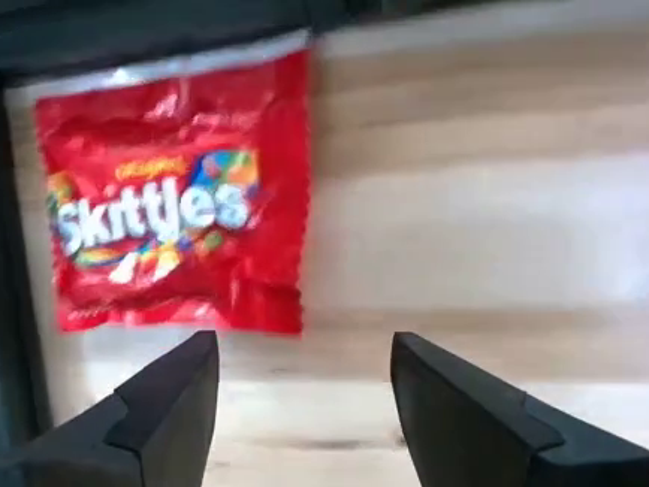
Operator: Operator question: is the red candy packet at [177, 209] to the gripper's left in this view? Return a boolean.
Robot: True
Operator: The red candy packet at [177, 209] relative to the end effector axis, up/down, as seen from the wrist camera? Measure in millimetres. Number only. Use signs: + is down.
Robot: -26
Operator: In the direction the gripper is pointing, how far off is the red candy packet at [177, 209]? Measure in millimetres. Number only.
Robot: 34
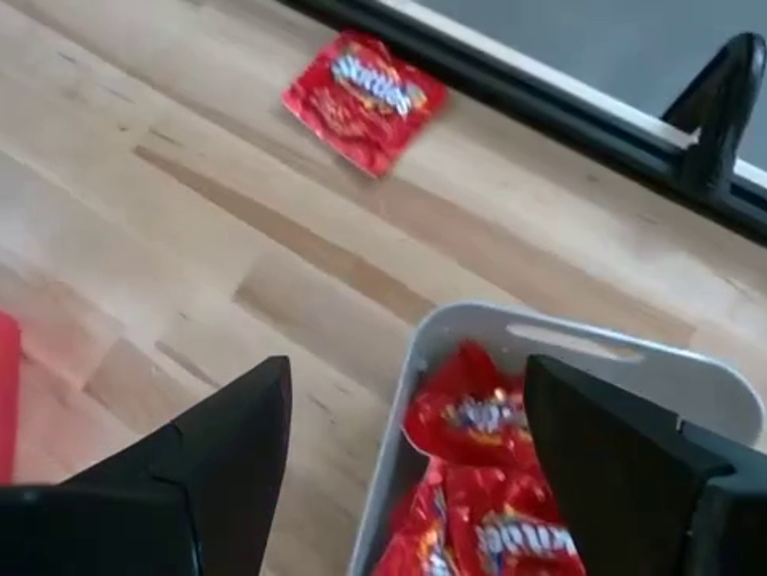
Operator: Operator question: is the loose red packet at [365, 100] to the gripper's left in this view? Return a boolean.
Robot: True
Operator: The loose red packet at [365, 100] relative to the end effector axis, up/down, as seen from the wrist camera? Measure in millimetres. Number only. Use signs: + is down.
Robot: -52
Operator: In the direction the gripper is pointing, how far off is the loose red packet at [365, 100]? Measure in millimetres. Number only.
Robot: 242
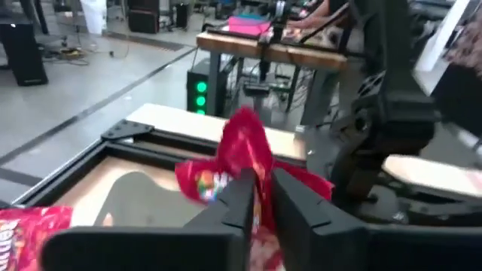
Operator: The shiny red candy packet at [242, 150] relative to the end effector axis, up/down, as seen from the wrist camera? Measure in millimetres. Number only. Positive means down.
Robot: -12
